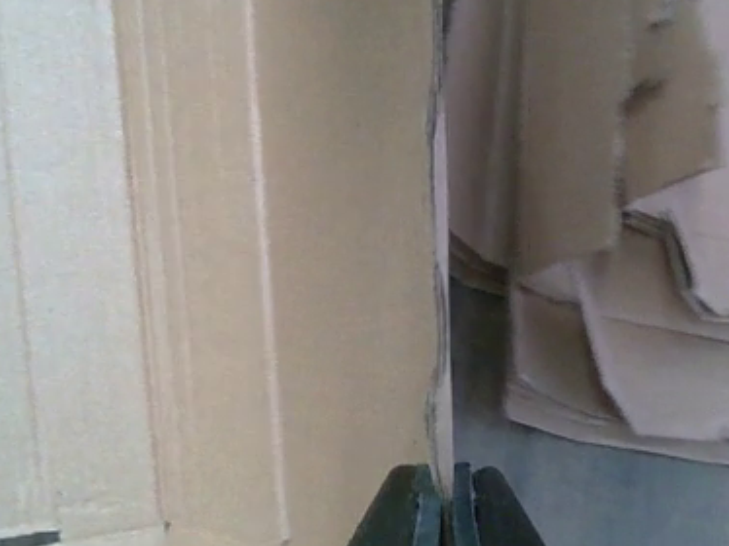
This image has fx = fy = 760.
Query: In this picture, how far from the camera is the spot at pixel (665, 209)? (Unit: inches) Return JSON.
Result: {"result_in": 13.8}
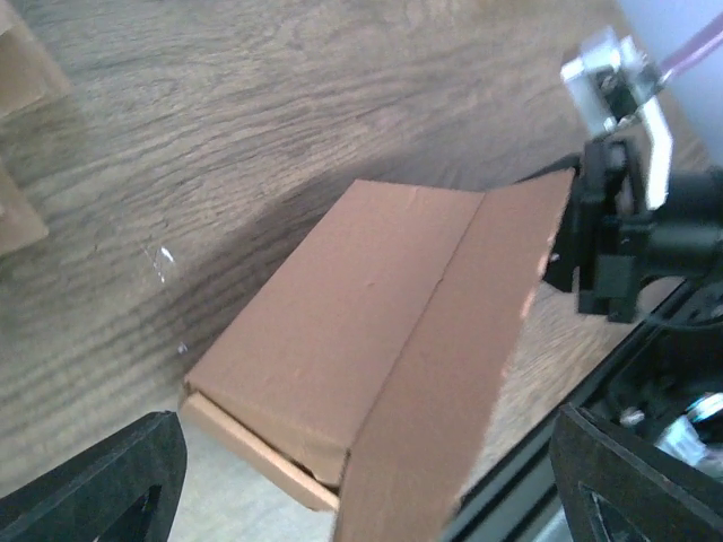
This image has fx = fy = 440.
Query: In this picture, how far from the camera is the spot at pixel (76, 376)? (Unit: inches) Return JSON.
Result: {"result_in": 10.3}
